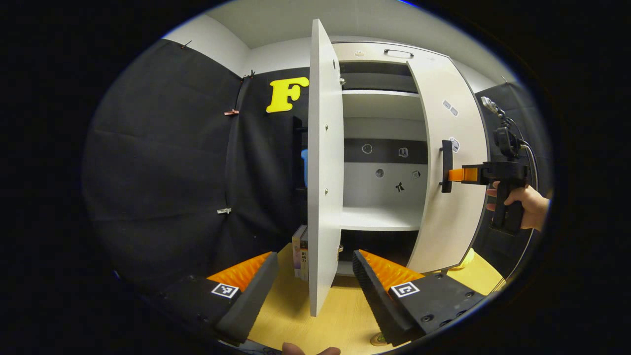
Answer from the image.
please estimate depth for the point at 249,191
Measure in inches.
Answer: 37.3 inches
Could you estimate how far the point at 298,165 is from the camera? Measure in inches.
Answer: 36.4 inches
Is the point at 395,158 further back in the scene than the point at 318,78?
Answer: Yes
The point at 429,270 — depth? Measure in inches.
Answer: 12.7 inches
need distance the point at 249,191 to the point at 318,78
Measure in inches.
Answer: 36.0 inches
